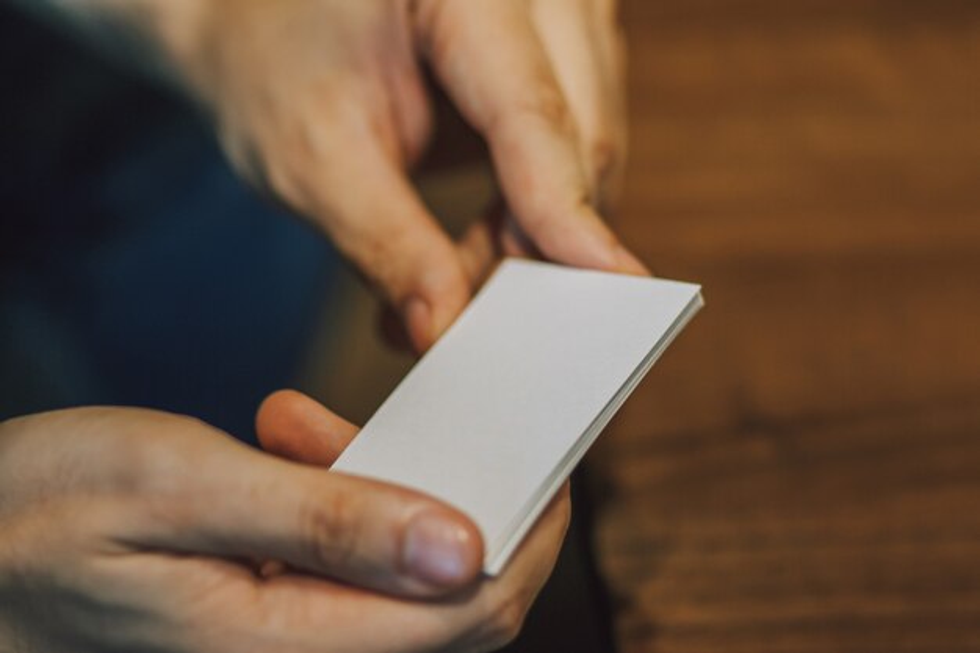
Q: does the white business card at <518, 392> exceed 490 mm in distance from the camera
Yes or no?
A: no
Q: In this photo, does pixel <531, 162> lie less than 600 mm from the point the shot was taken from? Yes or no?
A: yes
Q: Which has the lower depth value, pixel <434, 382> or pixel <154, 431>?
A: pixel <154, 431>
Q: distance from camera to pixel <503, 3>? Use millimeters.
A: 416
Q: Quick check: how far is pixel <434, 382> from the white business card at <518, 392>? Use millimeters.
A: 22
